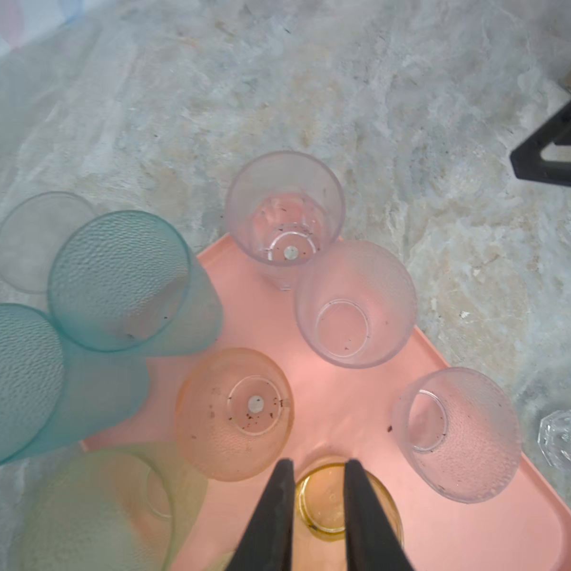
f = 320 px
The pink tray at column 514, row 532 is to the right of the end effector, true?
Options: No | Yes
Yes
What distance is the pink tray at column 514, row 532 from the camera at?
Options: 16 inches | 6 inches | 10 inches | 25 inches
10 inches
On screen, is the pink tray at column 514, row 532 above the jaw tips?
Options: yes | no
no
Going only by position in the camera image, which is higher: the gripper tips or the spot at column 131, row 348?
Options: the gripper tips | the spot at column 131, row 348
the spot at column 131, row 348
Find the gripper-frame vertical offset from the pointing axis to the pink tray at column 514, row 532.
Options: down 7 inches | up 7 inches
down 7 inches
